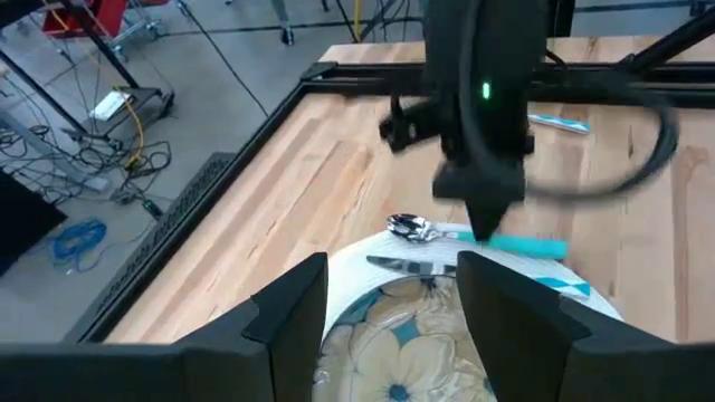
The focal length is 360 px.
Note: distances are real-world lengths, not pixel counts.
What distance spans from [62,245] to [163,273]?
6.603ft

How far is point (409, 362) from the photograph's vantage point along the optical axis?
336 mm

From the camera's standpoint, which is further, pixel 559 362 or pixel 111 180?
pixel 111 180

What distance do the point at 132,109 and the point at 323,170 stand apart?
2.717 meters

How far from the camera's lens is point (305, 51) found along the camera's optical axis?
111.13 inches

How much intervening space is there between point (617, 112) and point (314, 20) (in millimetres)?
3158

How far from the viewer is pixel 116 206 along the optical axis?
6.874 feet

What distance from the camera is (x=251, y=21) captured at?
11.302 feet

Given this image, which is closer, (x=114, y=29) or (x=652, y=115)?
(x=652, y=115)

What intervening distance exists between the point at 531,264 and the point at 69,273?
7.245 ft

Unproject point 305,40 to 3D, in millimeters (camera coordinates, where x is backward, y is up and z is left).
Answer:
(-2961, 1344, 451)

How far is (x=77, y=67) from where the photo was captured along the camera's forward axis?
3373mm

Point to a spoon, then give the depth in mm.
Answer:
(412, 228), 428 mm

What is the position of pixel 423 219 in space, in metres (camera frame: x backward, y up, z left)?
(-0.436, -0.018, -0.076)

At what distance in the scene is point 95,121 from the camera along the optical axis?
261.7cm

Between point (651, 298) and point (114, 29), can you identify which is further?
point (114, 29)

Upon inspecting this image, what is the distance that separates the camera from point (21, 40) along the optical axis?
343.2 cm

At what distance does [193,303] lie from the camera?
460mm

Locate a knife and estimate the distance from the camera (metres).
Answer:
(408, 266), 0.411 metres
